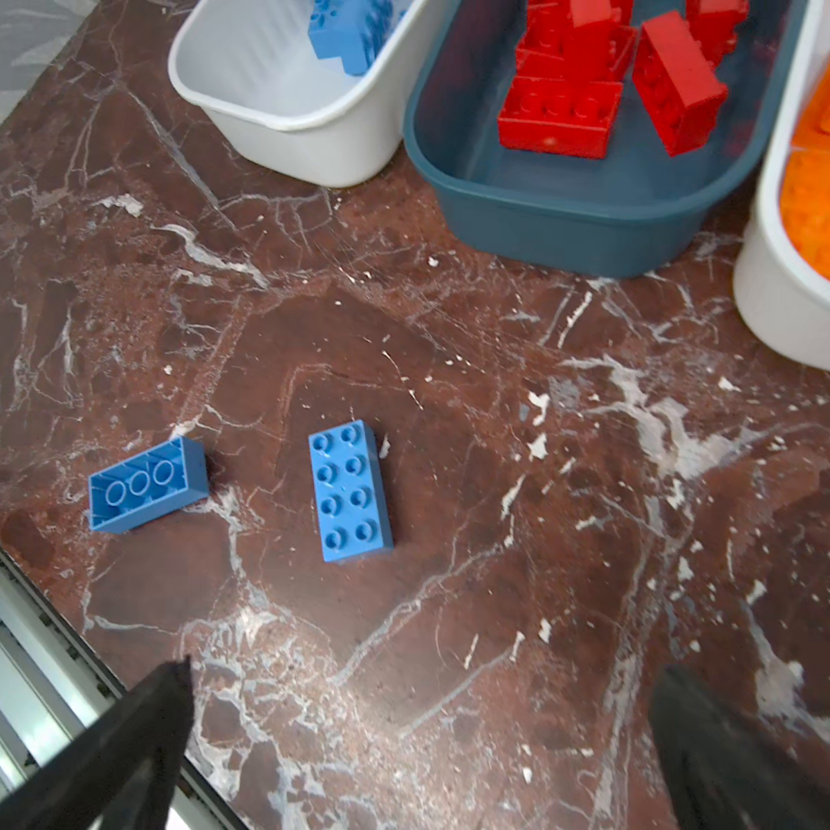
Question: Should you shift left or right to be lined up with the blue brick at (143, 488)?
Answer: left

Question: Which vertical adjustment, up or down in the camera picture, aims the jaws straight at the red lego at (683, 93)?
Answer: up

Question: How far must the arm move sideways so the gripper is aligned with the red lego at (683, 93)?
Answer: right by 14.3 centimeters

Question: How far away along the pointing direction is the blue brick at (143, 488) from the gripper fingertips?
Answer: 16.2 centimeters

